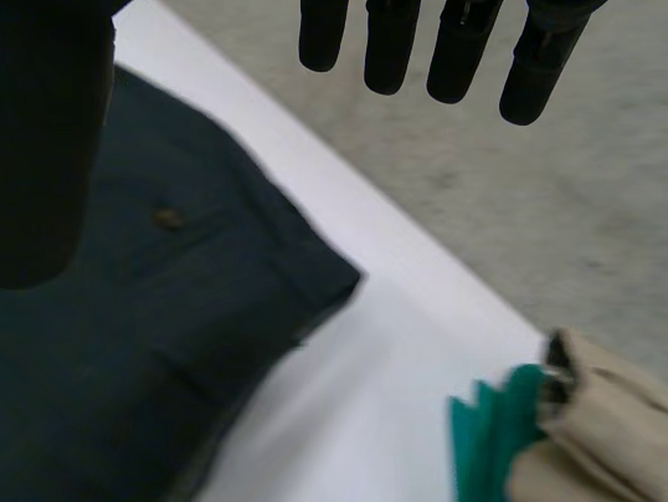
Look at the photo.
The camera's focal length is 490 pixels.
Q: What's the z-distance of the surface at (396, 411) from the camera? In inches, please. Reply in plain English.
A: The surface at (396, 411) appears at a camera distance of 15.1 in.
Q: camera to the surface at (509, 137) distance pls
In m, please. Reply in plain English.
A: From where the picture was taken, the surface at (509, 137) is about 0.598 m away.
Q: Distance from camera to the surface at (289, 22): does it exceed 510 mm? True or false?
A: true
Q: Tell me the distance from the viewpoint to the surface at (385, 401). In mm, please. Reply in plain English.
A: The z-distance from the camera to the surface at (385, 401) is 386 mm.
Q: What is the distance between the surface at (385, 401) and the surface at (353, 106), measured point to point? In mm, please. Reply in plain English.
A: The estimated distance from the surface at (353, 106) to the surface at (385, 401) is 432 mm.
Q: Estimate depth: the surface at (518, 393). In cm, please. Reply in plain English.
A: From the viewpoint of this photo, the surface at (518, 393) is 41.8 cm away.
